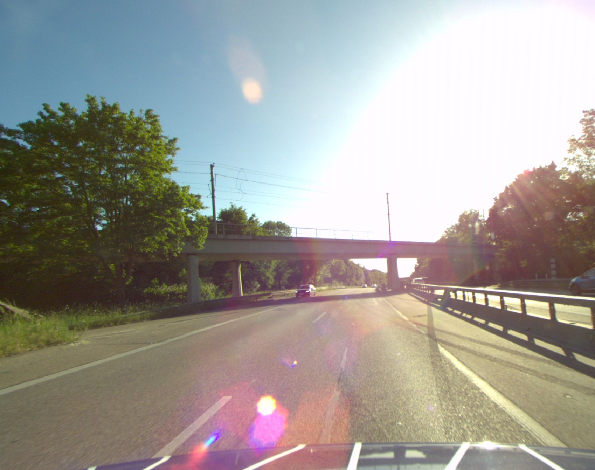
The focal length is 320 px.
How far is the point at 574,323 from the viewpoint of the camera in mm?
7068

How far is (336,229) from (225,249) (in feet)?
41.0

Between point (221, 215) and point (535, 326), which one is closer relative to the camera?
point (535, 326)

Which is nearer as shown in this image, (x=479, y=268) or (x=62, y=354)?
(x=62, y=354)

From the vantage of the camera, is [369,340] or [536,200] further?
[536,200]

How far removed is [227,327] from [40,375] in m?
6.04

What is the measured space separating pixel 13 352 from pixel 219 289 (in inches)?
1472

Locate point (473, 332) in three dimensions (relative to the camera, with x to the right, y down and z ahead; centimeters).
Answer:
(483, 264, 776)

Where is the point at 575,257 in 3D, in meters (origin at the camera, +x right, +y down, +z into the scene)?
(35.57, 2.51, 35.01)

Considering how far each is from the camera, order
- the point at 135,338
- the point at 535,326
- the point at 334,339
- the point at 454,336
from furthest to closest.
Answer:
the point at 135,338 > the point at 334,339 > the point at 454,336 > the point at 535,326

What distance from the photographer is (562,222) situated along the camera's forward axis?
115 feet

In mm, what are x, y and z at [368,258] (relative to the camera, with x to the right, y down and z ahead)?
(11259, 3624, 48406)

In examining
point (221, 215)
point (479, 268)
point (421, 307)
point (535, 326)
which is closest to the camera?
point (535, 326)

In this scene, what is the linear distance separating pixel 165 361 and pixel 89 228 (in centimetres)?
1864

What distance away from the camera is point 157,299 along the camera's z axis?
35915 mm

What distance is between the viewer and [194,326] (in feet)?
45.0

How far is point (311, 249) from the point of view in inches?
1406

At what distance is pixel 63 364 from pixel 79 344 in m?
2.44

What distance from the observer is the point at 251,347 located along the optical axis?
8469 mm

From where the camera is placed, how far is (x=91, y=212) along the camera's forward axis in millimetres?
22236

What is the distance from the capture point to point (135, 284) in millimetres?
39247

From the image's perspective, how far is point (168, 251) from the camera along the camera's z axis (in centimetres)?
2607

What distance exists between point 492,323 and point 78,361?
1097 centimetres
